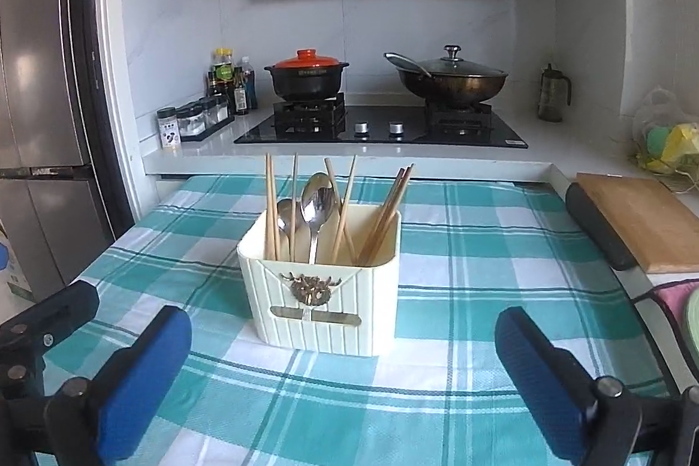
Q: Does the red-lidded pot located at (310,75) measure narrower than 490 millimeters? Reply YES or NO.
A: YES
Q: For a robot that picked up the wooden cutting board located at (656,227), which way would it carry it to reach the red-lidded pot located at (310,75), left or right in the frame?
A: left
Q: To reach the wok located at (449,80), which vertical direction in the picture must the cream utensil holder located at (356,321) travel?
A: up
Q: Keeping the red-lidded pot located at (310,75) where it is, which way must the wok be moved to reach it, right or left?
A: left
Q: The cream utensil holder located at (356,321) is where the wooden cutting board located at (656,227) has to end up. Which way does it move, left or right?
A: left
